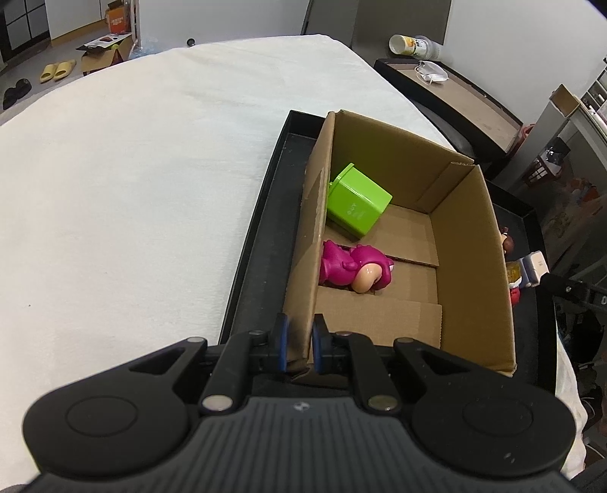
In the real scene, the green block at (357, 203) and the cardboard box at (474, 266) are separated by 0.114 meters, point to point.
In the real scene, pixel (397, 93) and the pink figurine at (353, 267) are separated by 0.392 meters, point to point.
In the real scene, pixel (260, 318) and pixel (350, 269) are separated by 0.080 meters, point to point.
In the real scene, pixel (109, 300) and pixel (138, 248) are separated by 0.053 meters, point to point.
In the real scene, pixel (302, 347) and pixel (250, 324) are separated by 0.096 meters, point to point.
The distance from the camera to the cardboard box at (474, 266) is 0.204 meters.
